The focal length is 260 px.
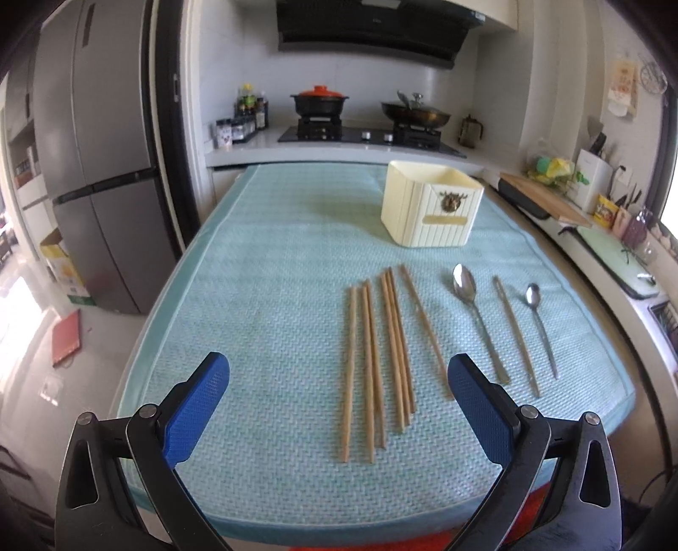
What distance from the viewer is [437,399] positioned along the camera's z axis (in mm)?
239

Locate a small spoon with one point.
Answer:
[540, 328]

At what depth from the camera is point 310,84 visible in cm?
105.8

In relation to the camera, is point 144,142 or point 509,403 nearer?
point 509,403

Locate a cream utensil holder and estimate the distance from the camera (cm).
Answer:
(430, 208), 40.3 cm

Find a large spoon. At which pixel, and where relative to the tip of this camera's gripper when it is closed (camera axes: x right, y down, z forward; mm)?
(475, 317), offset (197, 18, 203)

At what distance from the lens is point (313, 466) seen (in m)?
0.186

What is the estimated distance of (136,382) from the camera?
0.718 ft

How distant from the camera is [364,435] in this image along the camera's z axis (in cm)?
21.2

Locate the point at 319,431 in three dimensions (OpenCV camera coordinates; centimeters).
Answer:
(-1.6, 14.0, 21.4)

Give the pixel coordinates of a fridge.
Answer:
(106,169)

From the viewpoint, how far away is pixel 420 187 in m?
0.377

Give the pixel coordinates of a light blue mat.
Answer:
(271, 271)

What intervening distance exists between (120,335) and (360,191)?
1463mm

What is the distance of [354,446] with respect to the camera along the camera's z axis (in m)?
0.203

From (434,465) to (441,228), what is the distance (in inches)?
14.75

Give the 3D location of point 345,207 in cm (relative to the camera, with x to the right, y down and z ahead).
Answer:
(1.9, -16.1, 56.4)

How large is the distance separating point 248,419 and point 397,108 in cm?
111.3

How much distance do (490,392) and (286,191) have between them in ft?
2.089

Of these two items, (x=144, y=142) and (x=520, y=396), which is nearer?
(x=520, y=396)

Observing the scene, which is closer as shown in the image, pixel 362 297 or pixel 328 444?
pixel 328 444

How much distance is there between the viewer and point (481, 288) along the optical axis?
383 mm
